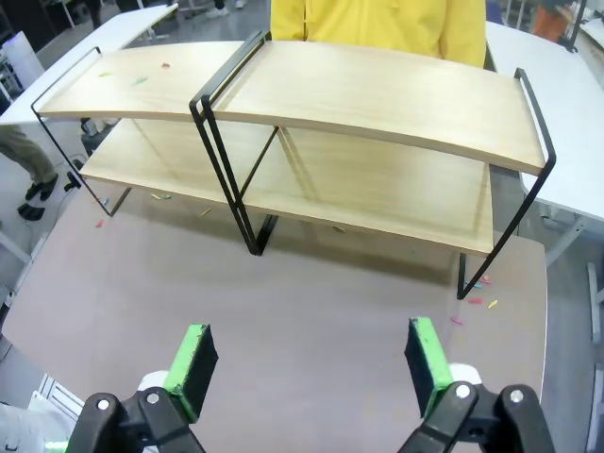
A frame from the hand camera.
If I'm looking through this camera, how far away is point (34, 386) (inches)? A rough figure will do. The depth is 51 inches.
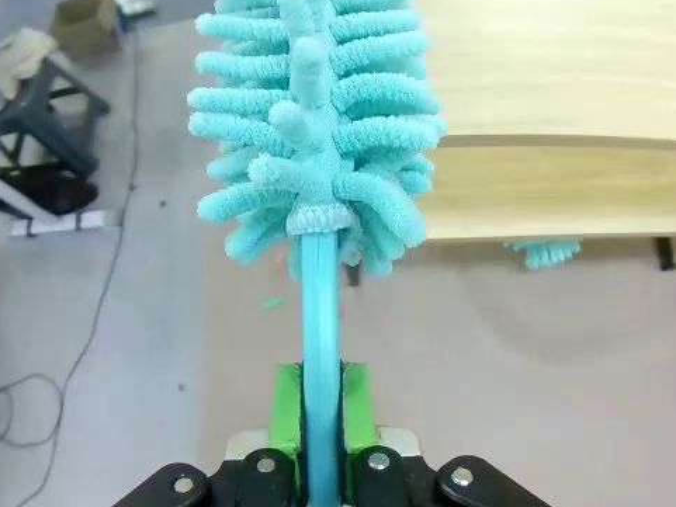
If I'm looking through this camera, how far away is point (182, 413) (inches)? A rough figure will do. The depth is 55 inches.
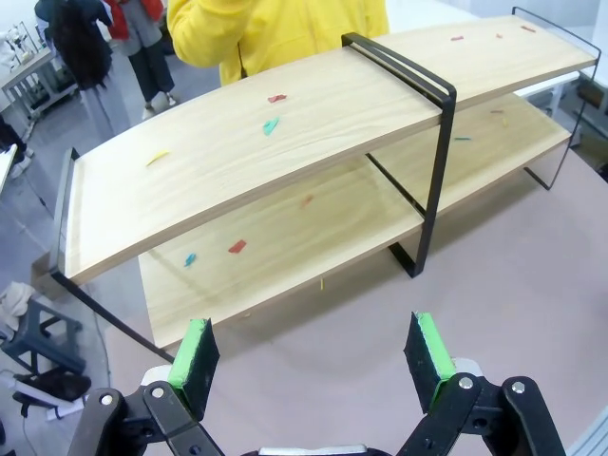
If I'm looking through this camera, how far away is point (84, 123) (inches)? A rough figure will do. The depth is 118 inches.
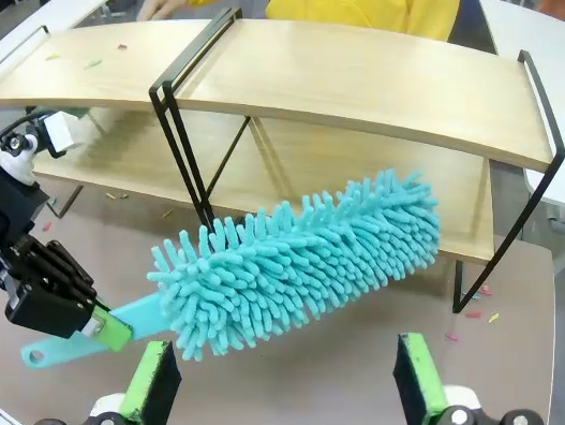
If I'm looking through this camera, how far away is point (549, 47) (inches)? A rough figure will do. The depth is 42 inches.
